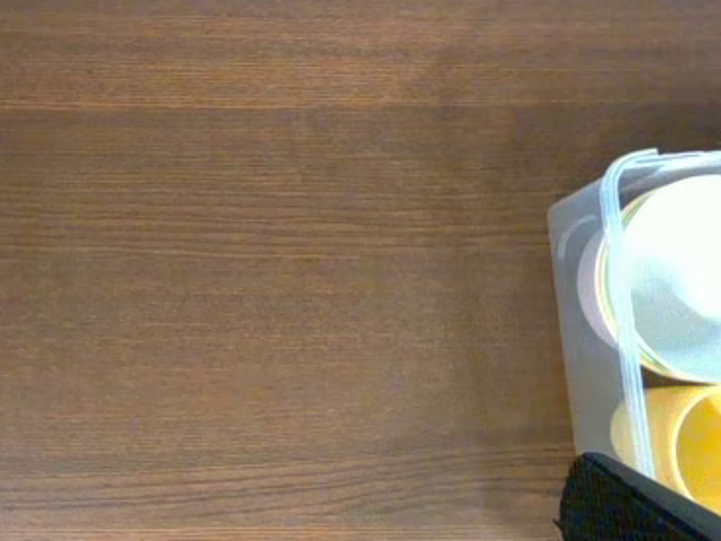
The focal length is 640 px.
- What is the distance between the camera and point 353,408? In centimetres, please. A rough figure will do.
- 43 centimetres
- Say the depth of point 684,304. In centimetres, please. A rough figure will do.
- 41 centimetres
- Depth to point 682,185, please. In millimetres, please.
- 388 millimetres
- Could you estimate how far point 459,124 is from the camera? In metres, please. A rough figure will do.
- 0.46 metres
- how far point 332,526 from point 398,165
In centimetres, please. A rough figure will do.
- 25 centimetres
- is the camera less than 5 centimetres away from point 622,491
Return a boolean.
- false
